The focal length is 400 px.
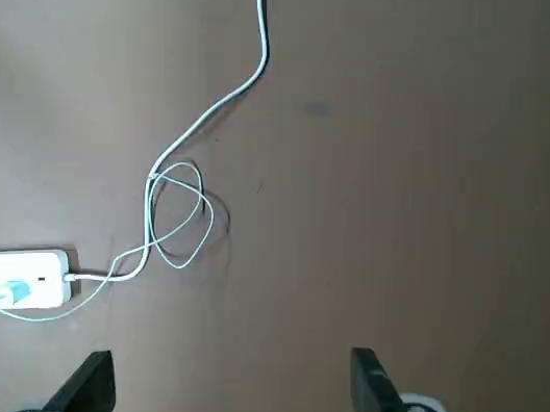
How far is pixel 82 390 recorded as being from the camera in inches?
4.35

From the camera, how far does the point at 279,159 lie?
2.054 ft

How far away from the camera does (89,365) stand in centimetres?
12.4

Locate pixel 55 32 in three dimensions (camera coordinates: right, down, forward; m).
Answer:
(-0.335, -0.265, 0.602)

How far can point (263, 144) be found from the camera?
624 millimetres

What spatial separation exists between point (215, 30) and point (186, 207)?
0.273 metres

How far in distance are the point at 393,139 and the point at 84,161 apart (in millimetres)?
480

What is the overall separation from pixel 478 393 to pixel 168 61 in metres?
0.725

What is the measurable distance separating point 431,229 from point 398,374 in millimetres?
242

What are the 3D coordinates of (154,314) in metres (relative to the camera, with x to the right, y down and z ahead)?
(-0.195, 0.177, 0.643)

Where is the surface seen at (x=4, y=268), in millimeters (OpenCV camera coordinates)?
(-420, 98, 604)

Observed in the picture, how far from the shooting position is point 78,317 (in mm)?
641

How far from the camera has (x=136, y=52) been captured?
1.993ft

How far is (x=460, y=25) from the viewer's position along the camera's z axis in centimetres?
61.4

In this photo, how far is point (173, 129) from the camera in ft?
2.030

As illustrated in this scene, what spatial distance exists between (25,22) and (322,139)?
488mm

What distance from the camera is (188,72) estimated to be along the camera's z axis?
612mm

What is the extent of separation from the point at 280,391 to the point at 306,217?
29.1 centimetres
